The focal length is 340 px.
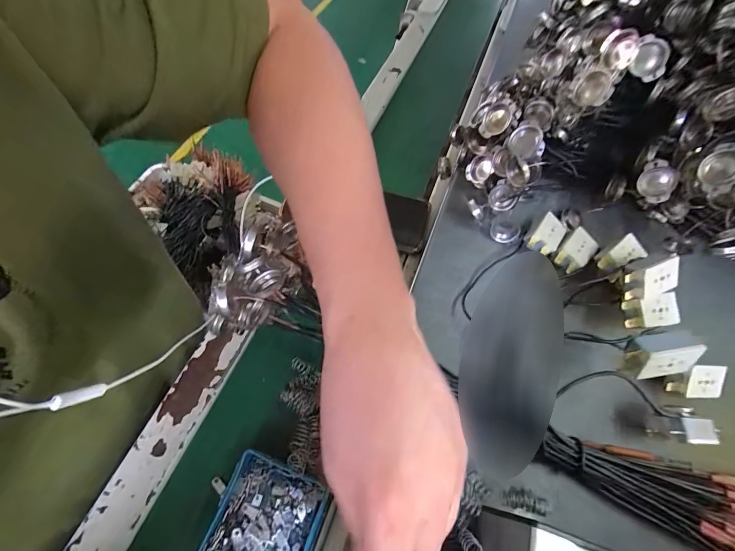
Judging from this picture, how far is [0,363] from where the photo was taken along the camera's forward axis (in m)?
0.187

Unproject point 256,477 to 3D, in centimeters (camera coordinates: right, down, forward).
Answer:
(-8.5, 15.5, 25.9)

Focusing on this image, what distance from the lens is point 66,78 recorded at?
16.1 cm

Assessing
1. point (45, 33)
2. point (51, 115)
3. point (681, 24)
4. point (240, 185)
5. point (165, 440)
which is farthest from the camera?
point (240, 185)

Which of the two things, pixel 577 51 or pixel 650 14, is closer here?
pixel 577 51

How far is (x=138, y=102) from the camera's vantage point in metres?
0.184

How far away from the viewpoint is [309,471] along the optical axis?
24.8 cm

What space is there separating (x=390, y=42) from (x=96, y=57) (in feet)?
2.687

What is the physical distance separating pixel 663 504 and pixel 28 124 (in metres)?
0.441

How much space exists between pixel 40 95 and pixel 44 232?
76mm

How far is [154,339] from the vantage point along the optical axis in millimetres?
303

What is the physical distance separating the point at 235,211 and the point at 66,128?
0.638m

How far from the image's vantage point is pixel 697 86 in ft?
1.008

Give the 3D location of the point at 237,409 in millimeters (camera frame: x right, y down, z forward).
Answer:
(-120, 124, 312)

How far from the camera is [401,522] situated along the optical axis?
0.451 feet

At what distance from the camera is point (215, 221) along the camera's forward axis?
775 mm

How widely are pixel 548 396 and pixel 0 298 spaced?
38.4 cm

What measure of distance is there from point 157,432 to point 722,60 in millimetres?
612

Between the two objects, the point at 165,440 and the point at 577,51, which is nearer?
the point at 165,440

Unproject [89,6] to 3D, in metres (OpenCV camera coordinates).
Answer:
(-0.124, -0.120, 0.150)

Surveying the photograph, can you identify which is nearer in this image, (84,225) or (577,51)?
(84,225)

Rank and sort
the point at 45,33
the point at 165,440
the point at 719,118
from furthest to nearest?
the point at 719,118 → the point at 165,440 → the point at 45,33

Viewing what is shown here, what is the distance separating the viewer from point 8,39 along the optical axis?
0.459 ft
